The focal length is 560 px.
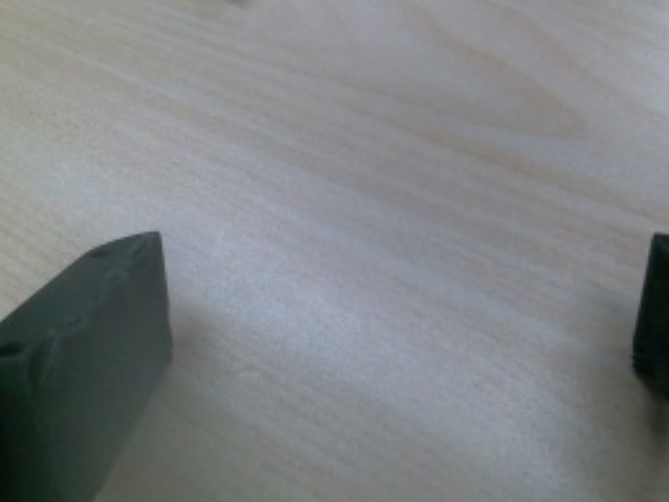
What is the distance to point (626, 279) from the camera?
0.346ft

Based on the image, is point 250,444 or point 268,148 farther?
point 268,148

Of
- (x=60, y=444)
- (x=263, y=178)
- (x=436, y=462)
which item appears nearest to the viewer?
(x=60, y=444)

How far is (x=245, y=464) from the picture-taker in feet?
0.310

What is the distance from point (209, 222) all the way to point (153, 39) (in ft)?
0.180

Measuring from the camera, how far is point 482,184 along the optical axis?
115 mm

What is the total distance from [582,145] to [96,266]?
0.099 m

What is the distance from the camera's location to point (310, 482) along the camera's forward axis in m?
0.093

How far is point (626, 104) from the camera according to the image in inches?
4.84

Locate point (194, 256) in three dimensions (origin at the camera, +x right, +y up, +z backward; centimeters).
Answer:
(-2.7, -0.1, -11.1)

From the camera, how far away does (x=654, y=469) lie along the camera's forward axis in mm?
91

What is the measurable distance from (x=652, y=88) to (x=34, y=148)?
0.459 feet

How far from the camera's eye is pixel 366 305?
0.105 meters

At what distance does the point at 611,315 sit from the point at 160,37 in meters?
0.119

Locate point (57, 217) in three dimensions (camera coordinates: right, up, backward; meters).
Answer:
(-0.057, 0.007, -0.116)

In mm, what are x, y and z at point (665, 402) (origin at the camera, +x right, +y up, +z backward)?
(57, -26, -95)

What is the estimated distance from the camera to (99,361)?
0.071 m

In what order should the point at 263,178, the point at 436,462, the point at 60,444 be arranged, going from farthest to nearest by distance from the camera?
the point at 263,178, the point at 436,462, the point at 60,444

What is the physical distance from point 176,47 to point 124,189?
0.040m

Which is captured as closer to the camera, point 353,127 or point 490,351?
point 490,351

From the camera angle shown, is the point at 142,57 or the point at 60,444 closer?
the point at 60,444

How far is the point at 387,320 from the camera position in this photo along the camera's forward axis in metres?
0.104

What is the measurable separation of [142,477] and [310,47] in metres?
0.098
